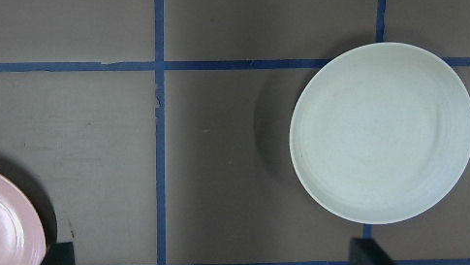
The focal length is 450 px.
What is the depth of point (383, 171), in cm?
51.2
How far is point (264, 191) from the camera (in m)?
0.520
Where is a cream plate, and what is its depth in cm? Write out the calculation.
Position in the image: (383, 125)
Opposite edges: (382, 43), (382, 222)
Apparent size = 222 − 43 = 179 px
True size ≈ 20.1 cm
Depth = focal length × true size / apparent size = 450 × 20.1 / 179 = 50.5 cm
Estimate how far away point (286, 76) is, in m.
0.501
